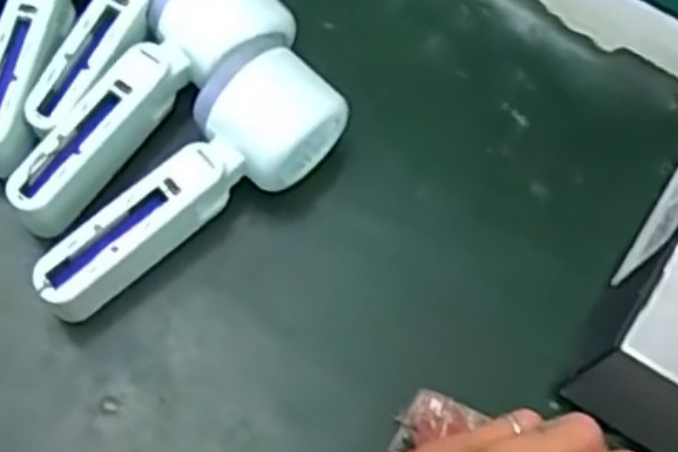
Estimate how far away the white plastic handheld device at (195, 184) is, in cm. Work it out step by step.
Opposite edges: (64, 320), (320, 76)
True size: about 16.7 cm
Apparent size = sqrt((320 - 64)^2 + (320 - 76)^2) = 354 px
Focal length: about 940 px
Depth = focal length * true size / apparent size = 940 * 16.7 / 354 = 44.3 cm
